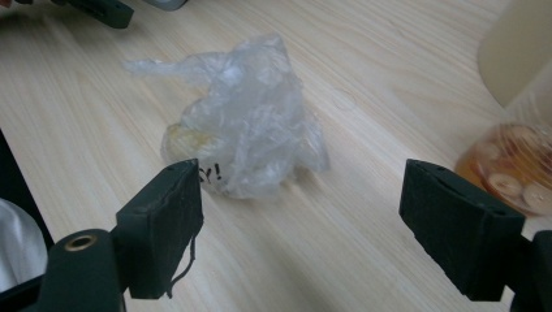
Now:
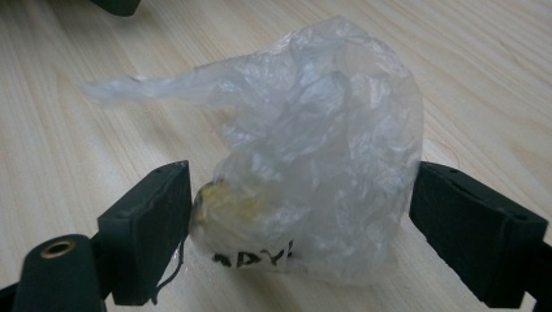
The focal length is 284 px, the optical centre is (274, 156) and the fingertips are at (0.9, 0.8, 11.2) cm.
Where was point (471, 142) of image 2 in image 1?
[365, 88]
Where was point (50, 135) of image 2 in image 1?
[76, 112]
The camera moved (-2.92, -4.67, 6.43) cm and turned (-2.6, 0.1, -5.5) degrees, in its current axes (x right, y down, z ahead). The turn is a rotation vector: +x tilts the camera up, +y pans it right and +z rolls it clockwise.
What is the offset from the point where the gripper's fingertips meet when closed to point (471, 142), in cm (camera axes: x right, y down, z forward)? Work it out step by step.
Match in image 1: (365, 88)
Lens distortion: small
With the camera's turn undone = (365, 88) rotated by (2.6, -0.1, 5.5) degrees = (372, 83)
Shift in x = 372 - 471 = -99 px
Pixels from centre = 372 - 274 = 98 px
Depth = (focal length · move right - pixels from centre · move ahead) / shift = (284 · (-2.92) - 98 · 6.43) / (-99) = (-829.28 - 630.14) / (-99) = -1459.42 / (-99) = 14.7 cm
Right of the camera = (x - centre x) · depth / focal length = (471 - 274) · 14.7 / 284 = 10.2 cm
Down from the camera = (y - centre y) · depth / focal length = (142 - 156) · 14.7 / 284 = -0.7 cm
From the fingertips = (right, down, depth) - fingertips = (10.2, -0.7, 14.7) - (0.9, 0.8, 11.2) = (9.3, -1.5, 3.5) cm
Is that point where the fingertips would close? no
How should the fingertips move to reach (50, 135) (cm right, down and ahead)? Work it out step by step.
Match in image 1: (76, 112)
Lens distortion: small
With the camera's turn undone = (76, 112) rotated by (2.6, -0.1, 5.5) degrees = (79, 80)
Shift in y = 80 - 135 = -55 px
Pixels from centre = 80 - 156 = -76 px
Depth = (focal length · move down - pixels from centre · move ahead) / shift = (284 · (-4.67) - (-76) · 6.43) / (-55) = (-1326.28 - (-488.68)) / (-55) = -837.6 / (-55) = 15.2 cm
Right of the camera ≈ -12.2 cm
Down from the camera ≈ -1.1 cm
From the fingertips = (right, down, depth) - fingertips = (-12.2, -1.1, 15.2) - (0.9, 0.8, 11.2) = (-13.1, -1.9, 4.0) cm
Is that point where the fingertips would close? no
